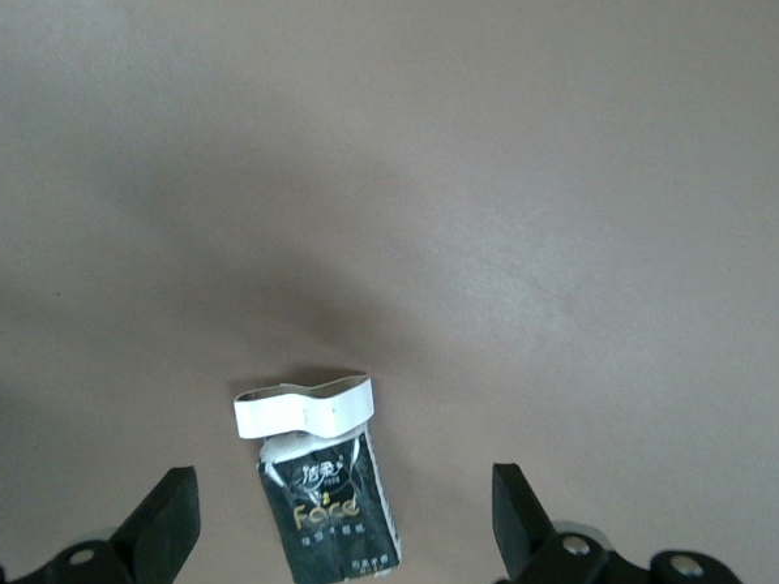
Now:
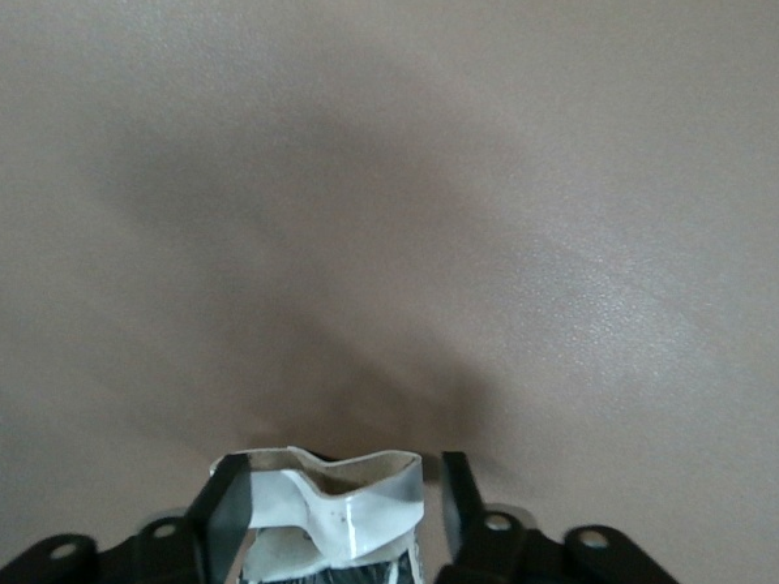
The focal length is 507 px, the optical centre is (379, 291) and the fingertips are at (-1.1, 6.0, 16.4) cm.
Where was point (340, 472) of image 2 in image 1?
[319, 391]
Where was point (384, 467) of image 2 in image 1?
[347, 384]
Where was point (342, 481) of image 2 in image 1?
[321, 395]
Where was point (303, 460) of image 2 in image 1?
[295, 389]
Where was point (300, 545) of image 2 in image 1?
[296, 440]
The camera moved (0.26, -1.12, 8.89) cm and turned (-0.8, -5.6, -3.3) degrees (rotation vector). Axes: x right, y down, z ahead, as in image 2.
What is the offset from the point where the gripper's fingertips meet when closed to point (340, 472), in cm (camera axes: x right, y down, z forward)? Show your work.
Match in image 1: (319, 391)
Lens distortion: small
With the camera's turn undone = (319, 391) rotated by (0.8, 5.6, 3.3) degrees = (364, 381)
Shift in y = 381 - 472 = -91 px
Pixels from centre = 381 - 291 = 90 px
Depth = (focal length * move down - pixels from centre * move ahead) / shift = (507 * (-1.12) - 90 * 8.89) / (-91) = (-567.84 - 800.1) / (-91) = -1367.94 / (-91) = 15.0 cm
Right of the camera = (x - centre x) * depth / focal length = (340 - 379) * 15.0 / 507 = -1.2 cm
Down from the camera = (y - centre y) * depth / focal length = (472 - 291) * 15.0 / 507 = 5.4 cm
From the fingertips = (right, down, depth) - fingertips = (-1.2, 5.4, 15.0) - (-1.1, 6.0, 16.4) = (-0.1, -0.6, -1.4) cm
Is that point where the fingertips would close? yes
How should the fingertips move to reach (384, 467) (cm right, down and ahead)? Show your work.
Match in image 1: (347, 384)
Lens distortion: small
With the camera's turn undone = (347, 384) rotated by (0.8, 5.6, 3.3) degrees = (392, 376)
Shift in y = 376 - 467 = -91 px
Pixels from centre = 376 - 291 = 85 px
Depth = (focal length * move down - pixels from centre * move ahead) / shift = (507 * (-1.12) - 85 * 8.89) / (-91) = (-567.84 - 755.65) / (-91) = -1323.49 / (-91) = 14.5 cm
Right of the camera = (x - centre x) * depth / focal length = (384 - 379) * 14.5 / 507 = 0.1 cm
Down from the camera = (y - centre y) * depth / focal length = (467 - 291) * 14.5 / 507 = 5.0 cm
From the fingertips = (right, down, depth) - fingertips = (0.1, 5.0, 14.5) - (-1.1, 6.0, 16.4) = (1.2, -1.0, -1.9) cm
Is that point where the fingertips would close? maybe
